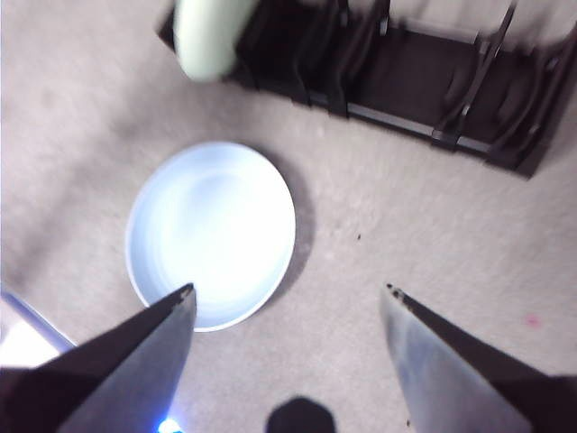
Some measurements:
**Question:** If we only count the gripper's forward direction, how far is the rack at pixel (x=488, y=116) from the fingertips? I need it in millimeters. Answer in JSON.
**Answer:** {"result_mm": 269}

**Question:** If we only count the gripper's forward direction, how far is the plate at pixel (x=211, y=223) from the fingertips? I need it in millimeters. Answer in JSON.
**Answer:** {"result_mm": 305}

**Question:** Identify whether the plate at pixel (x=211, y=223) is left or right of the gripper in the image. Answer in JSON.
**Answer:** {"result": "left"}

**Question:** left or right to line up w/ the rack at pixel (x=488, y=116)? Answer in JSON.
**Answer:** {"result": "right"}

